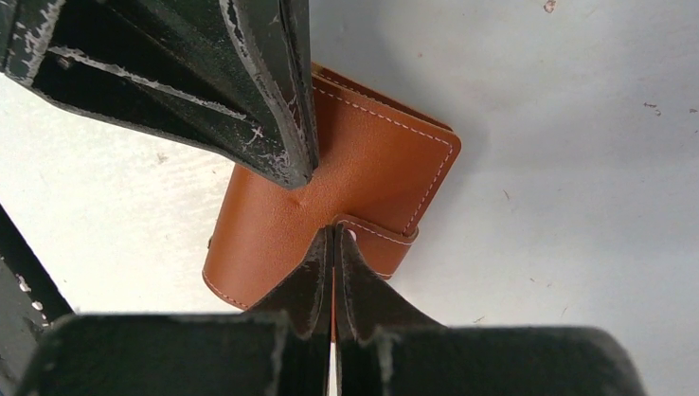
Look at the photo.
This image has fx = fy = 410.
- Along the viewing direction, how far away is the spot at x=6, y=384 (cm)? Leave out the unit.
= 23.8
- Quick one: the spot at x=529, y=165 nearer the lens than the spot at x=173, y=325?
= nope
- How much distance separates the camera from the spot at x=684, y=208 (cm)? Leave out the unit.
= 17.1
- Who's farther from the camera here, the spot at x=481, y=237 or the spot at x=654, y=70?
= spot at x=481, y=237
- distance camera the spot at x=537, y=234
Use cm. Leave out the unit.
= 17.9
